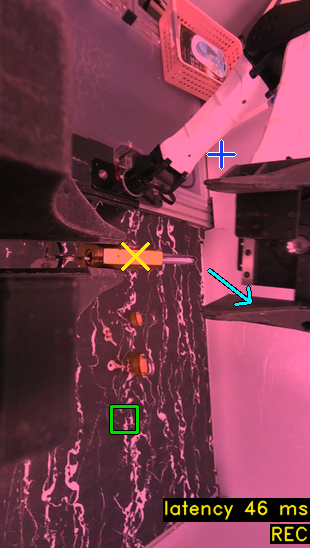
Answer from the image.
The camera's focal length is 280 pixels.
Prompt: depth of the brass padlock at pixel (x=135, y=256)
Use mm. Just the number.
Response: 131

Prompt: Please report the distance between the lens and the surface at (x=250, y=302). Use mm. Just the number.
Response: 211

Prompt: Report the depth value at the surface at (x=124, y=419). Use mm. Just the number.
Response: 559

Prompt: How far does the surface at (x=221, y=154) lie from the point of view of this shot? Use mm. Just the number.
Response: 839

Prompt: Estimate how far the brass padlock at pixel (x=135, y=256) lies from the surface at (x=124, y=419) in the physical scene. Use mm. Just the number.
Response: 524

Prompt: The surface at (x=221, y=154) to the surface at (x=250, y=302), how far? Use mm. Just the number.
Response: 747

